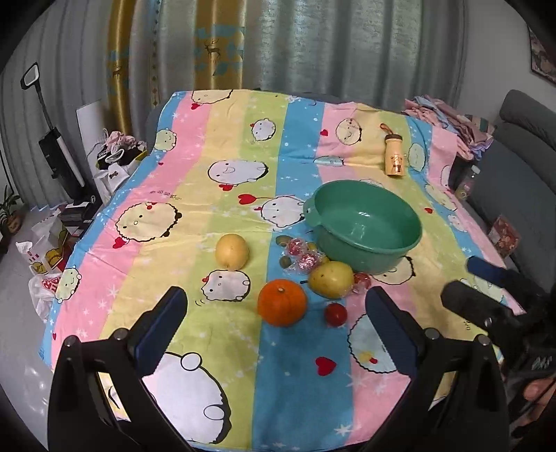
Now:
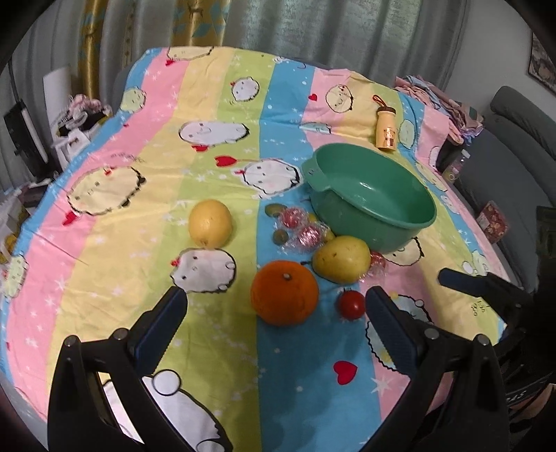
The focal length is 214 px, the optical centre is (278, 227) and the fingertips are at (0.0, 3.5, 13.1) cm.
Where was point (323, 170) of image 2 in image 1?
[319, 208]
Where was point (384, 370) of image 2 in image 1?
[361, 370]
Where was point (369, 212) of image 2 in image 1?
[351, 243]
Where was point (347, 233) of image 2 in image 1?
[337, 259]
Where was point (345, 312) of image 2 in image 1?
[330, 319]
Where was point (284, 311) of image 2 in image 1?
[278, 315]
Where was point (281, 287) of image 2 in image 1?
[277, 298]
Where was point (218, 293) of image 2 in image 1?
[235, 302]
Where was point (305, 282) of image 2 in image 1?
[296, 295]
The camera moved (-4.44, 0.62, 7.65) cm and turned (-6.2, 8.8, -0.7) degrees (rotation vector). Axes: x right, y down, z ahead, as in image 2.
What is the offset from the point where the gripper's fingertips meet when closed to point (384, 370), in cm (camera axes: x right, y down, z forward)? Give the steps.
In image 1: (361, 370)
Lens distortion: too large to triangulate
Depth by eye ≈ 16.5 cm
Right of the camera ≈ 11.1 cm
Down from the camera ≈ 15.0 cm
Offset = (right, down, depth) - fingertips = (11.1, 15.0, 16.5) - (0.0, 3.5, 13.1) = (11.1, 11.5, 3.4) cm
Between the fingers? no
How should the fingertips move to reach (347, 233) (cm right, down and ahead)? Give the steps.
In image 1: (337, 259)
Lens distortion: small
Corrected for the turn = (337, 259) rotated by (6.2, -8.8, 0.7) degrees = (302, 235)
Shift in x = 302 - 347 = -45 px
Pixels from centre = 302 - 278 = 24 px
Depth = (focal length × move right - pixels from centre × move ahead) / shift = (214 × (-4.44) - 24 × 7.65) / (-45) = (-950.16 - 183.6) / (-45) = -1133.76 / (-45) = 25.2 cm
Right of the camera ≈ 8.3 cm
Down from the camera ≈ 0.8 cm
Offset = (right, down, depth) - fingertips = (8.3, 0.8, 25.2) - (0.0, 3.5, 13.1) = (8.3, -2.7, 12.1) cm
Between the fingers? no
